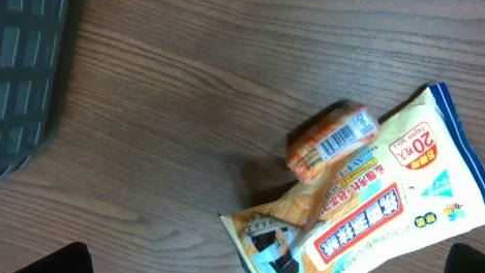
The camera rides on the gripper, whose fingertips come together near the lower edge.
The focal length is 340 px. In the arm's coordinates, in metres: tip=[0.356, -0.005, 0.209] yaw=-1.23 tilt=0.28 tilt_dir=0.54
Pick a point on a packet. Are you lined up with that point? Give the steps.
Packet: pixel (403, 194)
Where the gripper would land: (274, 138)
Gap right in the picture ≈ 0.111 m
Gap up in the picture ≈ -0.040 m
Picture right, in the arm's axes = (cos(yaw), sin(yaw)) = (cos(-1.23), sin(-1.23)) = (0.334, -0.942)
Picture up, in the arm's axes = (-sin(yaw), cos(yaw)) = (0.942, 0.334)
Move = gap right × picture right + gap up × picture up = 0.111 × (0.334, -0.942) + (-0.040) × (0.942, 0.334) = (-0.001, -0.118) m
New position = tip + move = (0.356, -0.005) + (-0.001, -0.118) = (0.355, -0.123) m
Distance to move = √((-0.001)² + (-0.118)²) = 0.118 m
Lined up (within 0.02 m)? 0.118 ≥ 0.02, so no
